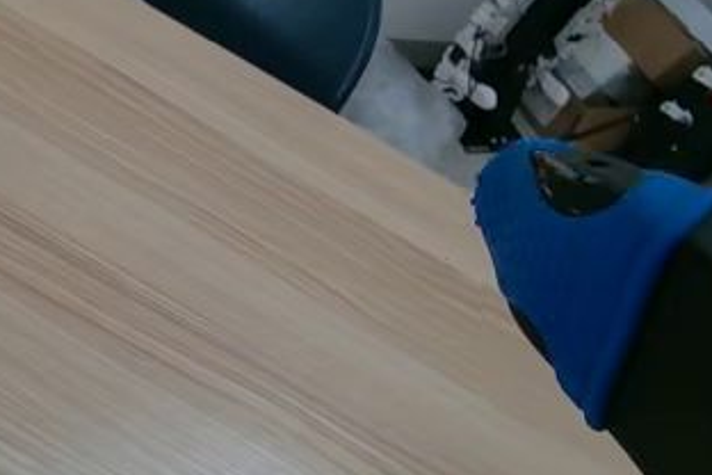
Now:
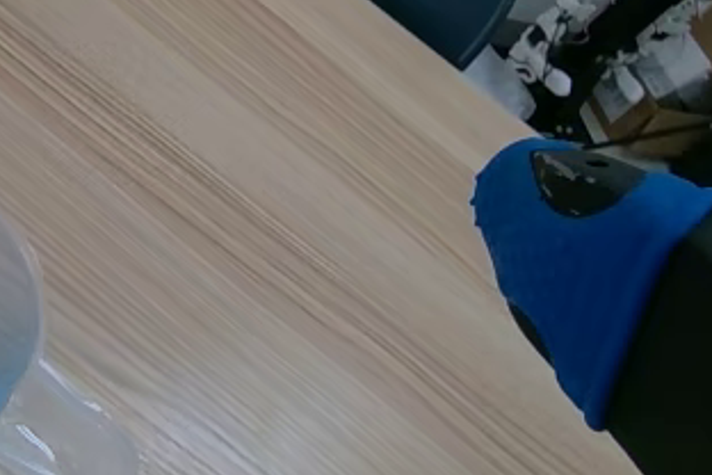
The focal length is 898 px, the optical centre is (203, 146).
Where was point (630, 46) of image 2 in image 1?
[550, 51]
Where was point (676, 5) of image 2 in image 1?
[585, 7]
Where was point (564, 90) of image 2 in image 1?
[491, 103]
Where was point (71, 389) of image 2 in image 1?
out of view
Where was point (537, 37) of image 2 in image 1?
[458, 55]
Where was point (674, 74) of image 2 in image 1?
[596, 72]
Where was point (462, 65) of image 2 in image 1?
[337, 103]
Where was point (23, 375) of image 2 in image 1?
out of view
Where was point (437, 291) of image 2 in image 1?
[322, 335]
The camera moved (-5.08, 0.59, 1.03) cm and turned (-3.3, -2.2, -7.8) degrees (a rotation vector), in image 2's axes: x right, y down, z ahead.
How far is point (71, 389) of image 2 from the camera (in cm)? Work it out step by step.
Match in image 1: out of view, so can't triangulate
Estimated depth ≈ 33.5 cm
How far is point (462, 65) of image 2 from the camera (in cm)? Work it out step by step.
Match in image 1: (337, 103)
Lens distortion: small
Without the rotation = (337, 103) rotated by (3.3, 2.2, 7.8) degrees = (381, 72)
Disparity in x = 381 − 462 = -81 px
Pixels from centre = 381 − 203 = 178 px
Depth = (focal length × move right − pixels from centre × move ahead) / disparity = (898 × (-5.08) − 178 × 1.03) / (-81) = (-4561.84 − 183.34) / (-81) = -4745.18 / (-81) = 58.6 cm
